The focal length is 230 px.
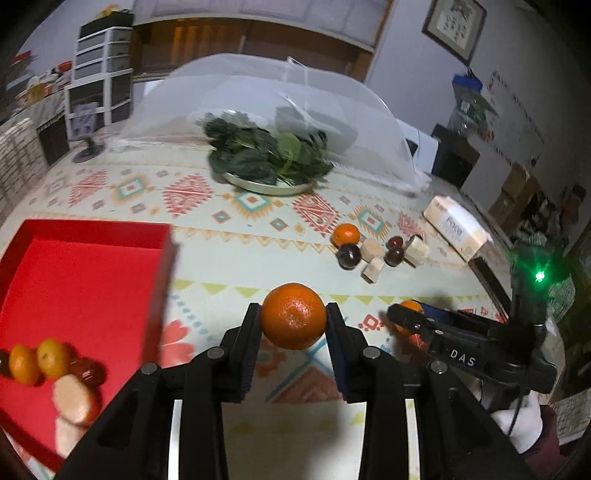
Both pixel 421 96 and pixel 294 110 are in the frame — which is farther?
pixel 421 96

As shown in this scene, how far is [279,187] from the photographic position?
0.299m

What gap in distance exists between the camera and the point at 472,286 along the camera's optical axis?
0.993 feet

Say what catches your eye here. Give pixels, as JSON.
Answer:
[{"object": "red box", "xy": [92, 259]}]

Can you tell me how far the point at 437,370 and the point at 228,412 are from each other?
0.451 ft

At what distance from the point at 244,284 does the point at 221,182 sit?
7.01 inches

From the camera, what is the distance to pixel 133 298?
0.159 m

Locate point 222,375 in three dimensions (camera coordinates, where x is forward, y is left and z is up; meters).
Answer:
(0.068, 0.025, -0.044)

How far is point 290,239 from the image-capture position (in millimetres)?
264

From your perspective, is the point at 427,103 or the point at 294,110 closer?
the point at 294,110

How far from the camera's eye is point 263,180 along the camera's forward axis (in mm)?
299

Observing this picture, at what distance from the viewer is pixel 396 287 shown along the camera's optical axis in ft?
0.832

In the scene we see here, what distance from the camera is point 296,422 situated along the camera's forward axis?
131 mm

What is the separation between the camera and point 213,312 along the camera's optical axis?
178 mm

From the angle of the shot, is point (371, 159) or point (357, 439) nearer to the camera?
point (357, 439)

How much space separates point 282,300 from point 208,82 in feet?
1.590

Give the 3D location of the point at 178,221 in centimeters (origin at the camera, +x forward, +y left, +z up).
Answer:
(23.7, 13.2, 3.3)

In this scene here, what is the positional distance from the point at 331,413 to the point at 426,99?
1.771 m
